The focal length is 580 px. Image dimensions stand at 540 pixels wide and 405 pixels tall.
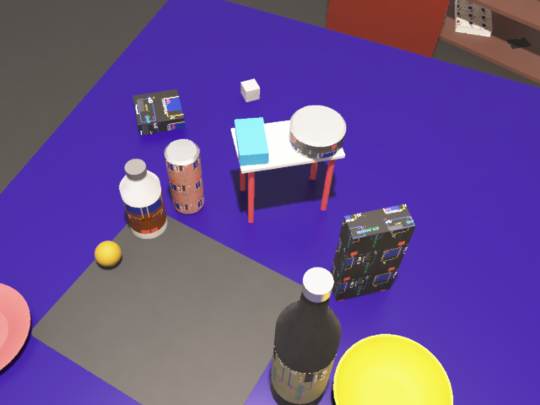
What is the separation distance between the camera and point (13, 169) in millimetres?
1807

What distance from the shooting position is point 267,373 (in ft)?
2.690

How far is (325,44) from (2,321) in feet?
2.721

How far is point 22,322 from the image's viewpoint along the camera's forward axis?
0.838 metres

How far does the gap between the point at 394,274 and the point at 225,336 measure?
0.267 meters

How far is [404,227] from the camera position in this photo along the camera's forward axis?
76.0cm

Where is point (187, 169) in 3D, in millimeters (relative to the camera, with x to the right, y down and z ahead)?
(-124, -50, 883)

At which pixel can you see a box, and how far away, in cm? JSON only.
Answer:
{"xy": [159, 111], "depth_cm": 107.9}

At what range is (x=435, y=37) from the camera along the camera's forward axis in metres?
1.916

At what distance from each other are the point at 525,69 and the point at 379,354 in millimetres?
1710

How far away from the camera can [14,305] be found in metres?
0.856

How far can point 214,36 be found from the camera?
4.134 feet

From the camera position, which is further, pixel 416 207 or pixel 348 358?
pixel 416 207

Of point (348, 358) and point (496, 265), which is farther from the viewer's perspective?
point (496, 265)

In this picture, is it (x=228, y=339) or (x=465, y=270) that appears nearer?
(x=228, y=339)

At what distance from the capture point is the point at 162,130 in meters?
1.084

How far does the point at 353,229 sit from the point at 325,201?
0.219 metres

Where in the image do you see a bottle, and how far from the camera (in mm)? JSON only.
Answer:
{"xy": [305, 343], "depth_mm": 626}

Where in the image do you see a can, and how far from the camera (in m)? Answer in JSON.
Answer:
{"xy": [185, 175], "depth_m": 0.893}

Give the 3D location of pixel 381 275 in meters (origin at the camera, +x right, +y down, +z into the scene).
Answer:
(0.166, 0.108, 0.856)
